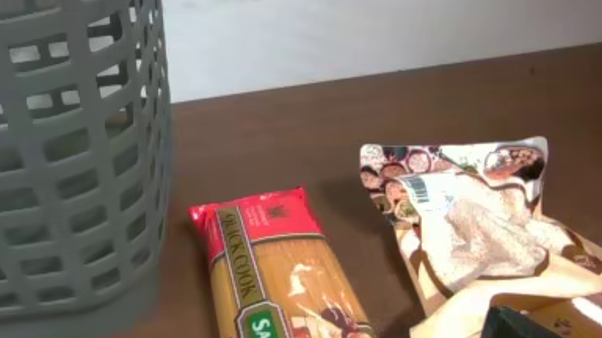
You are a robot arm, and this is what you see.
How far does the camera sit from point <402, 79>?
0.627 m.
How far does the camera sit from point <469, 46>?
0.653 m.
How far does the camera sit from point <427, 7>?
0.615 m.
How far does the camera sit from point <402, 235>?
0.362 m.
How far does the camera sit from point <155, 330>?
0.315 m.
